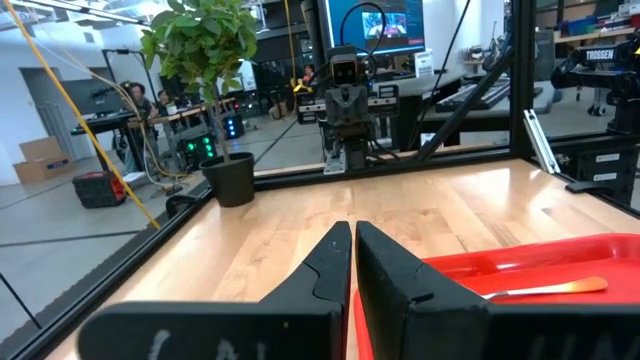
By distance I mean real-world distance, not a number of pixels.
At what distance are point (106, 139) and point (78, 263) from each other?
3.051 metres

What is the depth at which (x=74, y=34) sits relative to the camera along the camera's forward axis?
442.5 centimetres

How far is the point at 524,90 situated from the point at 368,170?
36.1 centimetres

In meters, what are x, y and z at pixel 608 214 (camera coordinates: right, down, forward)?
(0.399, 0.043, 0.447)

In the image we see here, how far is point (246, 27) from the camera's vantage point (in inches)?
24.37

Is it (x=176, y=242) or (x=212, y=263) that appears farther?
(x=176, y=242)

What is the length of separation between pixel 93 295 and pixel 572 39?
17.109 ft

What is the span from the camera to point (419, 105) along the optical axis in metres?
1.018

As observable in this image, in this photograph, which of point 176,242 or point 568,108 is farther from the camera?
point 568,108

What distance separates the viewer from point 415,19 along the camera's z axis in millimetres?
1430

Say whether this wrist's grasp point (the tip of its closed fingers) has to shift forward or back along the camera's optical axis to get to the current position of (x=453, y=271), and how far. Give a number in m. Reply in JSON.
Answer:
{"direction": "forward", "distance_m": 0.259}

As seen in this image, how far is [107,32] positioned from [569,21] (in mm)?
6380

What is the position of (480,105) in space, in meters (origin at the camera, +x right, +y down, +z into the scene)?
(0.451, -0.223, 0.922)

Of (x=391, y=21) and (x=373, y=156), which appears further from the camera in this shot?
(x=391, y=21)

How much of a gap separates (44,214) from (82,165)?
1.649 m

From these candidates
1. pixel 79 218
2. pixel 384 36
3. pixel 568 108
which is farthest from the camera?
pixel 568 108

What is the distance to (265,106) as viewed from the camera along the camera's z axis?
237.53 inches

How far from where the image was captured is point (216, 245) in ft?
1.794

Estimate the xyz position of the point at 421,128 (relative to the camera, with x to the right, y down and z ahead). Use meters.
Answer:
(0.312, -0.173, 1.022)

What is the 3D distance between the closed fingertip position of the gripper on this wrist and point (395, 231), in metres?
0.404

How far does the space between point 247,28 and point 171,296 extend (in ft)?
1.615

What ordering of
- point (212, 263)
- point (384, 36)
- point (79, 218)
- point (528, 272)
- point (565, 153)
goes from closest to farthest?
point (528, 272) < point (212, 263) < point (565, 153) < point (384, 36) < point (79, 218)

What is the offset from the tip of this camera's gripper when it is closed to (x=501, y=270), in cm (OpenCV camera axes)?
(19.2, 7.9, 25.4)

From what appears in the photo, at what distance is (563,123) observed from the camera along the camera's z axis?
3.641m

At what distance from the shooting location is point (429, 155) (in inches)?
29.18

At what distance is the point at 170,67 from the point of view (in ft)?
1.998

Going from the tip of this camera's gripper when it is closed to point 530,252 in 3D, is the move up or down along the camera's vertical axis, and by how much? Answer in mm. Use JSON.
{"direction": "down", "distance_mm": 59}
